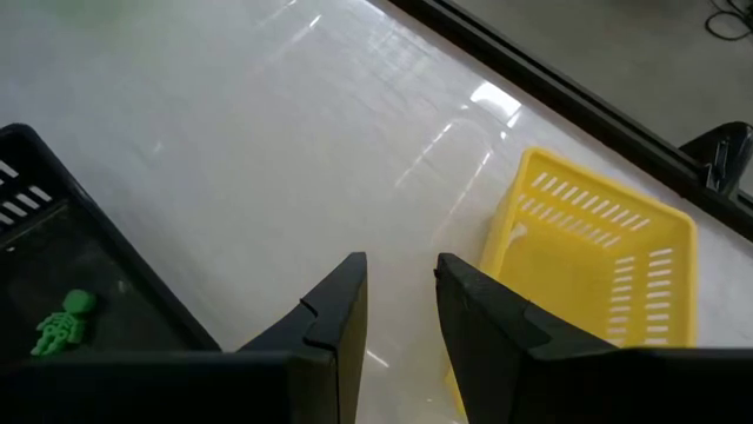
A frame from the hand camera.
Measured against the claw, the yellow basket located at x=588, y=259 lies right.
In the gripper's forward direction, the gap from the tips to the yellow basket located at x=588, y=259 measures 139 mm.
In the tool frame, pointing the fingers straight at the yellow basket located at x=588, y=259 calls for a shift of 138 mm to the right and 70 mm down.
